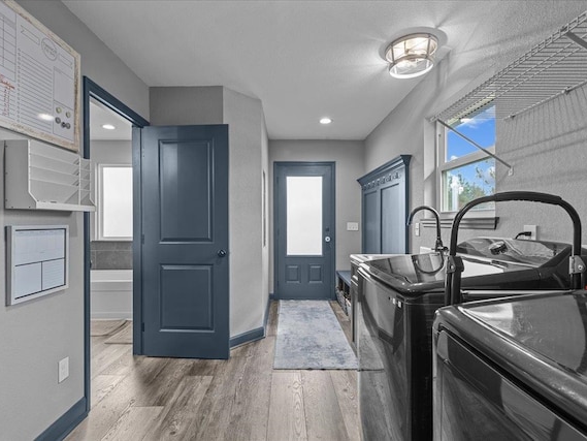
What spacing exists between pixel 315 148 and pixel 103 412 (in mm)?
4145

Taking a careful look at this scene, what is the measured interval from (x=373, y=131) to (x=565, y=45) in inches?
134

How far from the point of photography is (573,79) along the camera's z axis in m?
1.29

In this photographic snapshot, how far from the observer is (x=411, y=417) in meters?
0.95

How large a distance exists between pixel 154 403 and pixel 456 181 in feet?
8.90

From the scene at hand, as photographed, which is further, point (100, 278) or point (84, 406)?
point (100, 278)

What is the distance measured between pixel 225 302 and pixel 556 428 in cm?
271

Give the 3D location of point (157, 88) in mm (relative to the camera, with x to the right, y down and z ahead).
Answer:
(-1286, -1244, 3020)

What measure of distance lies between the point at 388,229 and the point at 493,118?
187 centimetres

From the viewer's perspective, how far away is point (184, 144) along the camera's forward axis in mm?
2882

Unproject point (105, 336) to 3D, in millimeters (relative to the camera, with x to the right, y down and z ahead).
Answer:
(-2037, 1252, 3456)

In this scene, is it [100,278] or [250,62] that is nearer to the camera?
[250,62]

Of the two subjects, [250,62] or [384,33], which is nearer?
[384,33]

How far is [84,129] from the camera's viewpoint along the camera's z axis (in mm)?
2040

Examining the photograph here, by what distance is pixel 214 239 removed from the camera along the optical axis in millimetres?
2887

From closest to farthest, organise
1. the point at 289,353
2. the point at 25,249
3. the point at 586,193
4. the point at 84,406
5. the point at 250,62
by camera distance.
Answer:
the point at 586,193 → the point at 25,249 → the point at 84,406 → the point at 250,62 → the point at 289,353

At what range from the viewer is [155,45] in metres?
2.29

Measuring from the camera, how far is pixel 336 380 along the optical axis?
2.50m

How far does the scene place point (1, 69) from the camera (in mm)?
1420

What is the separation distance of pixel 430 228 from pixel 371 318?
168 centimetres

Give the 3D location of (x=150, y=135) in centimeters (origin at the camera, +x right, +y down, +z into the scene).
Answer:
(-130, -76, 289)

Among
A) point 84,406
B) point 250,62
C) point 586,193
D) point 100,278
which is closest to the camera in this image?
point 586,193

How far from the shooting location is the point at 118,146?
4.61 m
